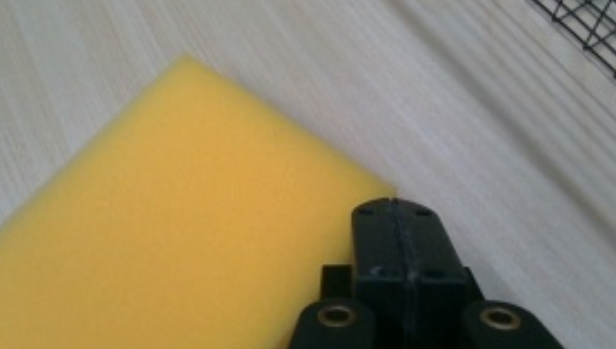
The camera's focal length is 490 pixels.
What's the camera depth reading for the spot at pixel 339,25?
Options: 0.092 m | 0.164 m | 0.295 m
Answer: 0.164 m
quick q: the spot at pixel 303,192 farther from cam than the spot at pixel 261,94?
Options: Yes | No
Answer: No
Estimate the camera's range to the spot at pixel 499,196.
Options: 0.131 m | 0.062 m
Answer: 0.131 m
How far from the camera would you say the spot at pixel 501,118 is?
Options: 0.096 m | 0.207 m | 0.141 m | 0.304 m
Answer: 0.141 m
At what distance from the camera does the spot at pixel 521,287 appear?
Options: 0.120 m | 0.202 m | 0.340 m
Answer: 0.120 m
